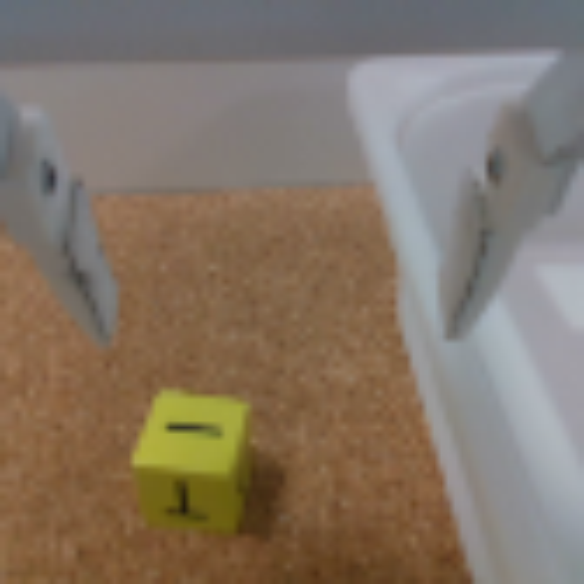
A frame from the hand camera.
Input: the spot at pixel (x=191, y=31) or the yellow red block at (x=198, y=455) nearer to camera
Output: Pretty sure it's the yellow red block at (x=198, y=455).
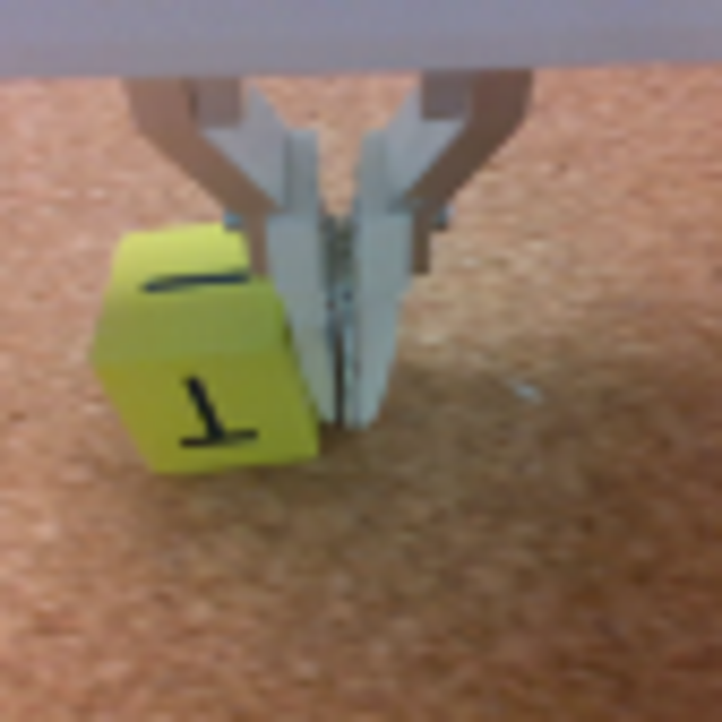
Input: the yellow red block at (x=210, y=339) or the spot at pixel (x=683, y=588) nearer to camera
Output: Pretty sure it's the spot at pixel (x=683, y=588).
